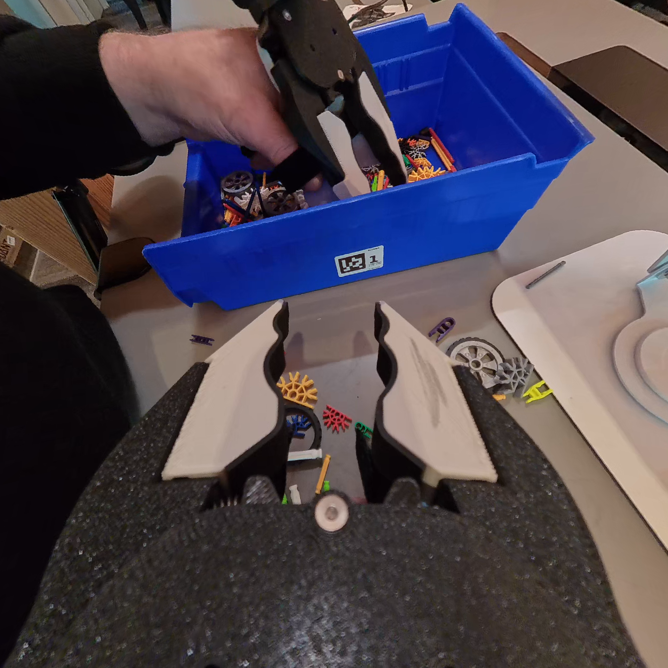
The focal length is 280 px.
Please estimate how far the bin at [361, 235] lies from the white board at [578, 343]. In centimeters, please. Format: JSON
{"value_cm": 18.3}
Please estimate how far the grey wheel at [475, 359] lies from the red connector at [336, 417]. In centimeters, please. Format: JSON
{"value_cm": 11.5}
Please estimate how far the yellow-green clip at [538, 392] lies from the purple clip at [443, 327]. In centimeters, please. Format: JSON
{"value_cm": 8.0}
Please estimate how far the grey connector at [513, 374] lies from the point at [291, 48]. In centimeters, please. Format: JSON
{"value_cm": 25.0}
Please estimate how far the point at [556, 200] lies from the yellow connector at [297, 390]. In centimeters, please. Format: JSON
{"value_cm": 30.7}
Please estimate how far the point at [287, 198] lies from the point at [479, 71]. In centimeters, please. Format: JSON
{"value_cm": 20.4}
